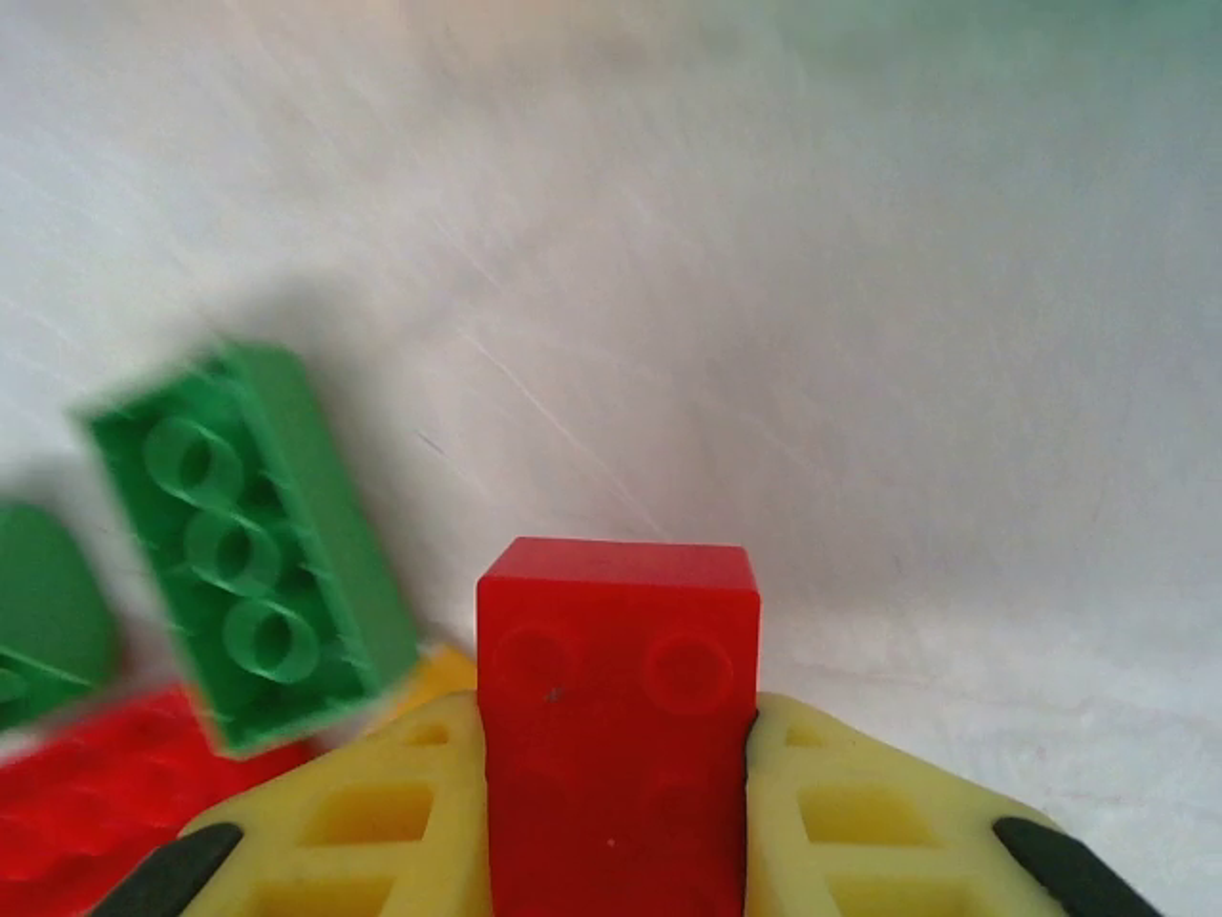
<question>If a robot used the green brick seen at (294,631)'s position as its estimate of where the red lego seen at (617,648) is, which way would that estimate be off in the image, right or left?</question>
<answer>left</answer>
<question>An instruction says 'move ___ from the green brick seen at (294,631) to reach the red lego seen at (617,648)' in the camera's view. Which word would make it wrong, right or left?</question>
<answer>left</answer>
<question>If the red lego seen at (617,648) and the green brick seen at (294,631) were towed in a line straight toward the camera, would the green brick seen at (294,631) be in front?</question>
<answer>no</answer>
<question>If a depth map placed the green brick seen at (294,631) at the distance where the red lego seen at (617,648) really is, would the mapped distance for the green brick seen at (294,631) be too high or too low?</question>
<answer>too low</answer>
